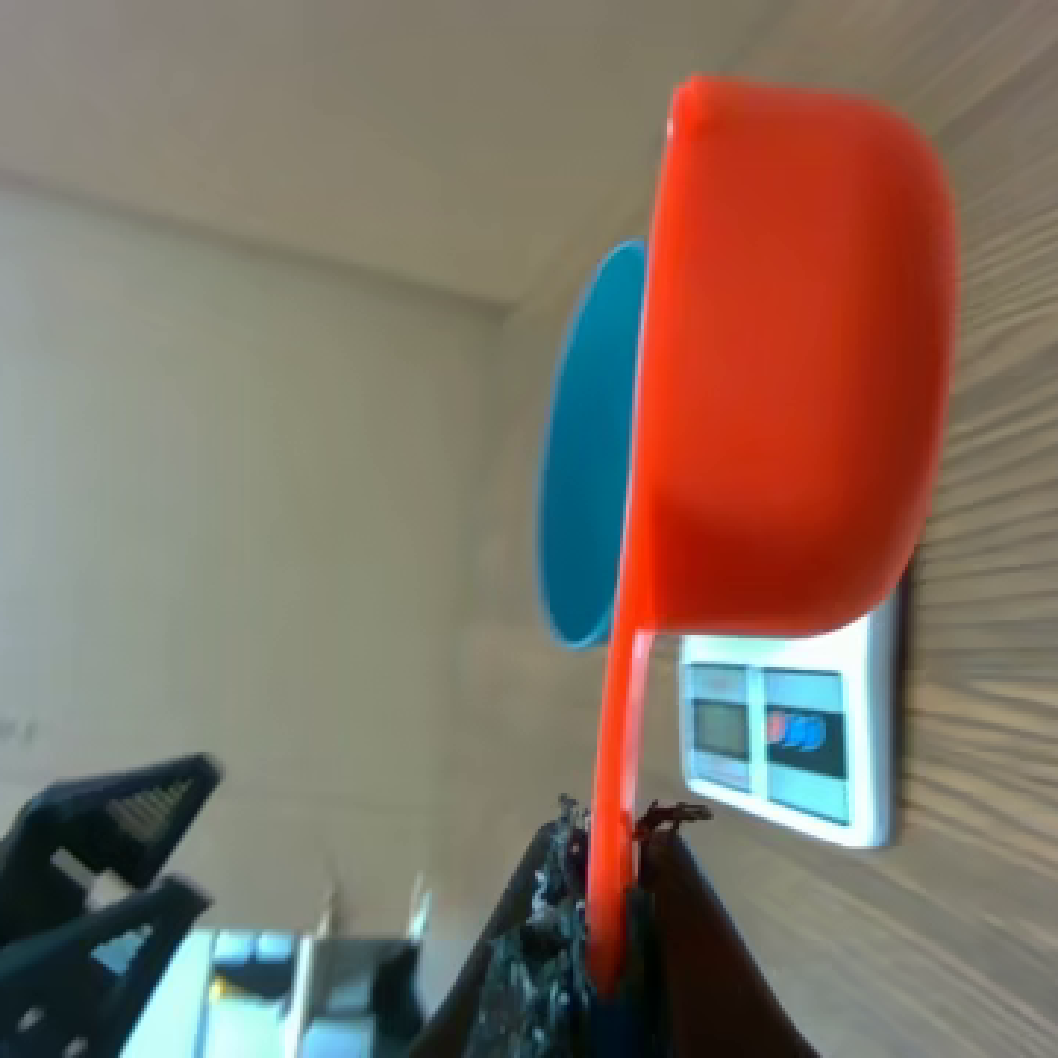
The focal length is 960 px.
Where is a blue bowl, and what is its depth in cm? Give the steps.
Position in the image: (595, 392)
Opposite edges: (569, 644), (603, 264)
Size in pixels = √((603 − 569)² + (644 − 264)²) = 382 px
Actual size ≈ 16.7 cm
Depth = focal length × actual size / size in pixels = 960 × 16.7 / 382 = 42.0 cm
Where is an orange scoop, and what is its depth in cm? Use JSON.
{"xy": [803, 233], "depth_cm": 9.2}
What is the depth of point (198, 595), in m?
1.044
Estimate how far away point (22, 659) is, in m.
0.989
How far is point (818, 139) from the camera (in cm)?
9.3
